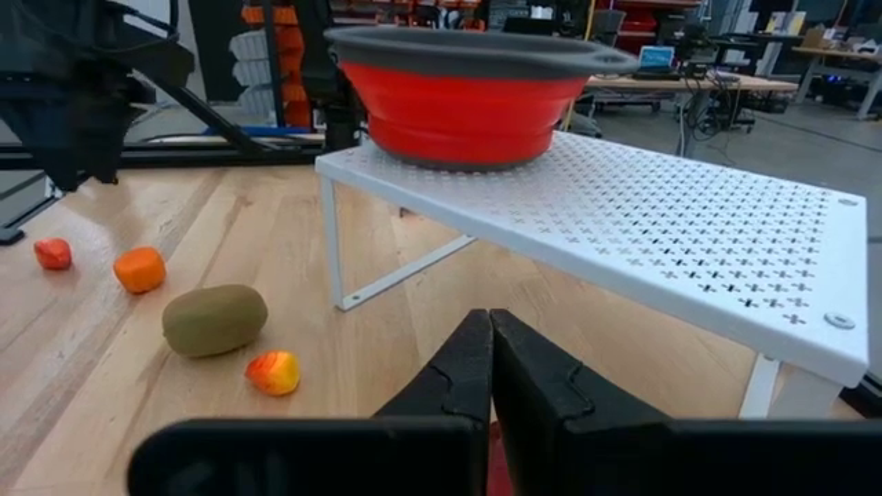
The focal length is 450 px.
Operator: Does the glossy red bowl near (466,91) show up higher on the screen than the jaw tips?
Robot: Yep.
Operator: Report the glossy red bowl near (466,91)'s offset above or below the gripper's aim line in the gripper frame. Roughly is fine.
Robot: In the gripper's frame, the vertical correction needed to align with the glossy red bowl near (466,91) is 5 cm up.
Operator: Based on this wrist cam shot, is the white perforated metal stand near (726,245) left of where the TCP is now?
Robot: nope
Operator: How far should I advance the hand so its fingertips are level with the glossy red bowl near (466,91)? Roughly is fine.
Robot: The forward offset of the glossy red bowl near (466,91) from the gripper's fingertips along the gripper's pointing direction is 16 cm.
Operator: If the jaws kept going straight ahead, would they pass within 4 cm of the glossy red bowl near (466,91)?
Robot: nope
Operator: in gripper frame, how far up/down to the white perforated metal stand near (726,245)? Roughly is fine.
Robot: For the arm to point straight at the white perforated metal stand near (726,245), its up/down shift in the gripper's own frame is 2 cm down.
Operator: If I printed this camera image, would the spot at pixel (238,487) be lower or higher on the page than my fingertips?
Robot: The spot at pixel (238,487) is lower in the camera image.
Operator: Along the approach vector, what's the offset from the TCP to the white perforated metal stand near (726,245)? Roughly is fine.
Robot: The remaining forward travel before the fingers are even with the white perforated metal stand near (726,245) is 12 cm.
